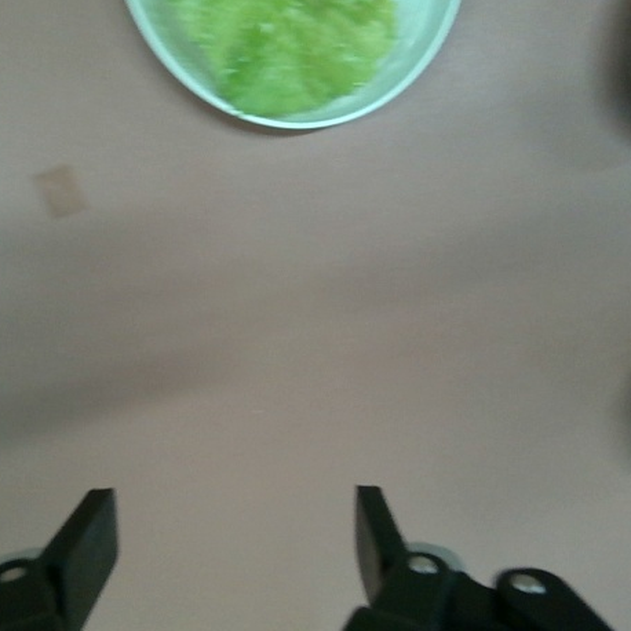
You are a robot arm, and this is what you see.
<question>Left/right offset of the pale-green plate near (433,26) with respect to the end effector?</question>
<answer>right 10.9 centimeters</answer>
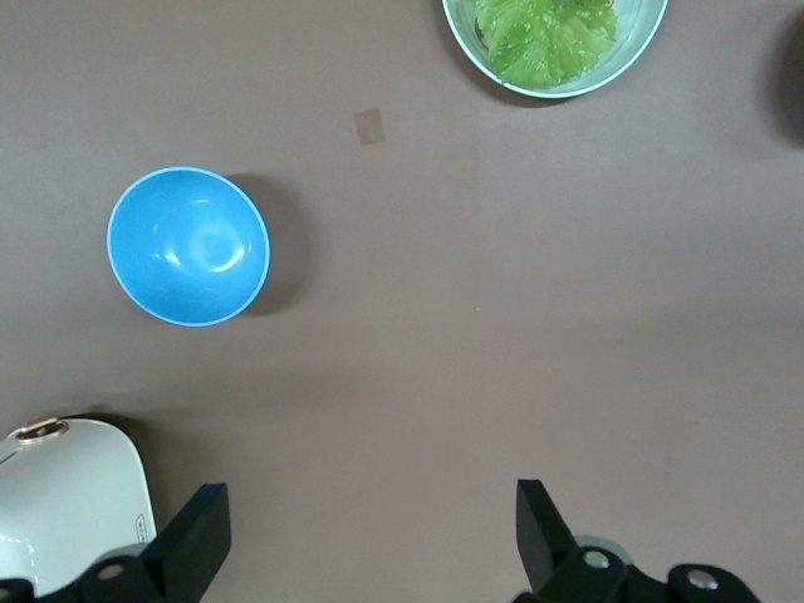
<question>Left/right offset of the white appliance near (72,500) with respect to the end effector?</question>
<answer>left 25.8 centimeters</answer>
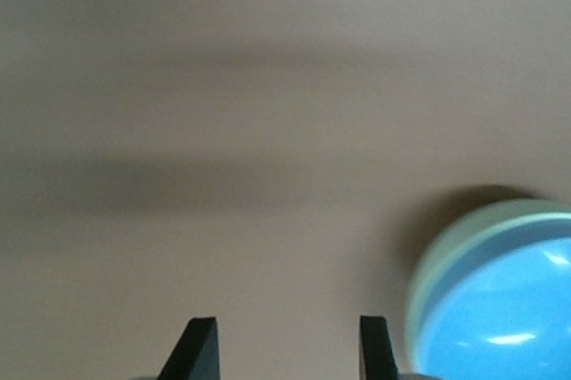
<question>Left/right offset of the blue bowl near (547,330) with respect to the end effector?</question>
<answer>right 14.1 centimeters</answer>
